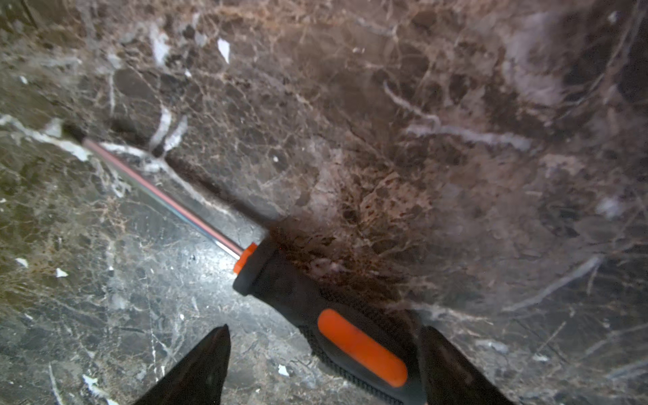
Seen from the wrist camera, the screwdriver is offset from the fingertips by 1.6 cm to the right.
